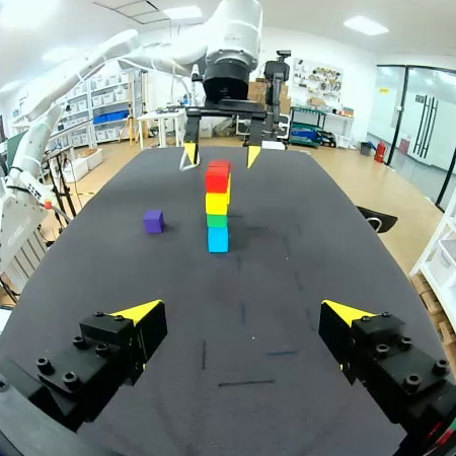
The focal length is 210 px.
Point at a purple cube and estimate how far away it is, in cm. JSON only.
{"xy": [153, 220], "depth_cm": 34.3}
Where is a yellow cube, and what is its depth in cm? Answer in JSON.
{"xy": [216, 201], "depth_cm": 30.3}
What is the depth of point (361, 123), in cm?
441.7
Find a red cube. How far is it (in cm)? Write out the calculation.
Location: (216, 174)
Edge pixels: (216, 166), (216, 193)
Size in the image = 193 - 166 = 27 px
Actual size ~ 3.9 cm
Depth = focal length * actual size / size in the image = 210 * 3.9 / 27 = 30.3 cm
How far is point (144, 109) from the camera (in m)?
3.507
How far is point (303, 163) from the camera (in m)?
0.718
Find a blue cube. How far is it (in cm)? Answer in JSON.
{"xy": [218, 235], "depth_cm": 32.3}
